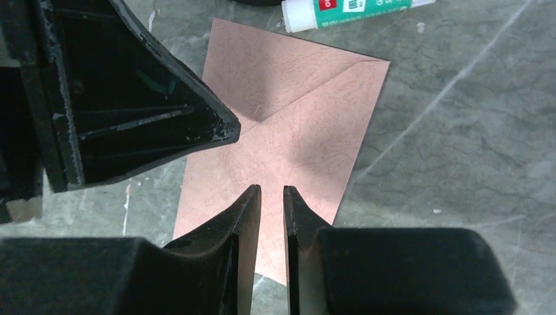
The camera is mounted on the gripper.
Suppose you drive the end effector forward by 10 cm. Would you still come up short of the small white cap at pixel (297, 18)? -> nope
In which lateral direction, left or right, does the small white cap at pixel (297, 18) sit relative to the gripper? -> right
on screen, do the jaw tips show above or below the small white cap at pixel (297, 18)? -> below
